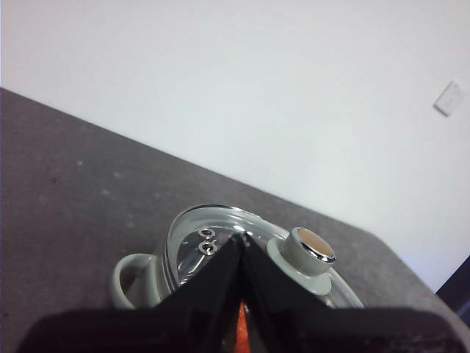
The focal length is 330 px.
| the knob at <308, 249> left-right offset from the fingertips | Right: 5.9 centimeters. |
| vertical fingertip jog to the knob at <308, 249> in wrist frame | Down: 8.8 centimeters. |
| fingertips to the knob at <308, 249> along approach axis | 13.3 centimeters. |
